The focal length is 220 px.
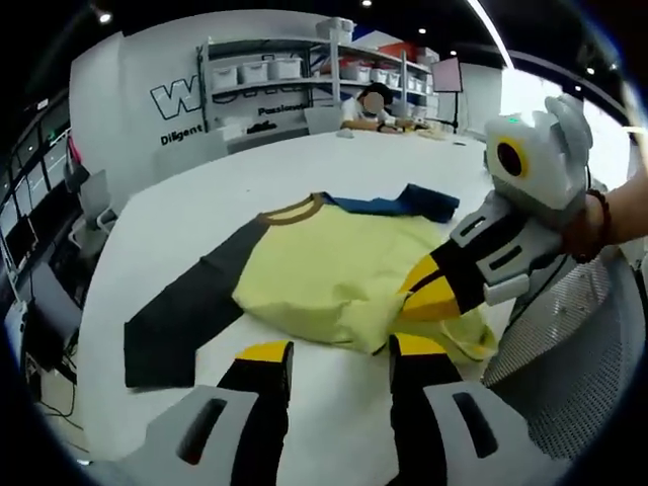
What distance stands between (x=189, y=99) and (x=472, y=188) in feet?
9.160

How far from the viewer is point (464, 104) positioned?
136.44 inches

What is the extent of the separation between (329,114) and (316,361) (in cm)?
198.4

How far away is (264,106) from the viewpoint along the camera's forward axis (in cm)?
234.5

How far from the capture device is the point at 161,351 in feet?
0.563

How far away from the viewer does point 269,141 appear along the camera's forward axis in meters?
2.449

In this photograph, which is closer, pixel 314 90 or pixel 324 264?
pixel 324 264

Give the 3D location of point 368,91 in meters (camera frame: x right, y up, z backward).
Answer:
(0.310, 1.188, -1.369)

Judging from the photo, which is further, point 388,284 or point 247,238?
point 247,238

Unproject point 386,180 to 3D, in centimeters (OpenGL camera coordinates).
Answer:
(15.1, 16.2, -53.2)

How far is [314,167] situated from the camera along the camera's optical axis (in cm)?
63.7

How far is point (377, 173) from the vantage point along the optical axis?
576mm

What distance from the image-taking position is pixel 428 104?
11.749 feet

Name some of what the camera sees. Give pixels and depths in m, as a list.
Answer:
- yellow shirt [329, 265]: 0.287 m
- blue sleeve [405, 200]: 0.392 m
- dark grey sleeve [177, 322]: 0.210 m
- person [373, 106]: 1.412 m
- white table [203, 218]: 0.425 m
- brown collar [289, 211]: 0.414 m

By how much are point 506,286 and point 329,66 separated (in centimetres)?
331.4

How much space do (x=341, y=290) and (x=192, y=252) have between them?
272 mm

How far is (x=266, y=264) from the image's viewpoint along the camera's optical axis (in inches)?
11.56

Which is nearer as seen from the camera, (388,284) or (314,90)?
(388,284)
